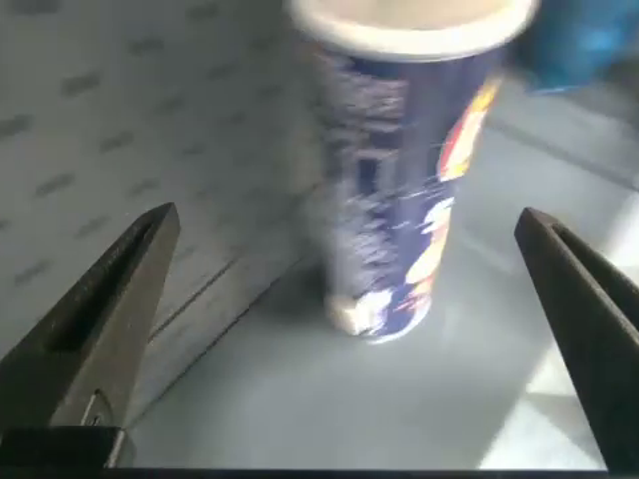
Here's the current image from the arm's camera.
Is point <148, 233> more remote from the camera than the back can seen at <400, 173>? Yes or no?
no
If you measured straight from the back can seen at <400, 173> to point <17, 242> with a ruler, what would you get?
The distance from the back can seen at <400, 173> to point <17, 242> is 0.136 m.
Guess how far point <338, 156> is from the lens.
The camera is separated from point <338, 156> by 0.160 m.
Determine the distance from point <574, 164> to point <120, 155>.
The distance from point <574, 164> to point <120, 155> is 0.347 m.
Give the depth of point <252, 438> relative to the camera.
The range from the camera to point <252, 438> is 0.245 m.
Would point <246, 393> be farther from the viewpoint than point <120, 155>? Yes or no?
yes
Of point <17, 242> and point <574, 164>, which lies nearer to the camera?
The nearer to the camera, of point <17, 242> and point <574, 164>, is point <17, 242>.
